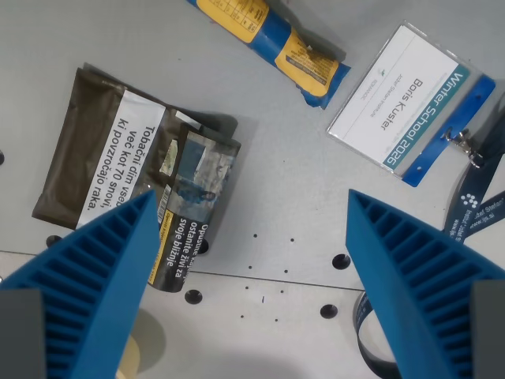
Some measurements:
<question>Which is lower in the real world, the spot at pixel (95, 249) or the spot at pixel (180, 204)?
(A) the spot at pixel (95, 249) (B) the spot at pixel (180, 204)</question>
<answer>(B) the spot at pixel (180, 204)</answer>
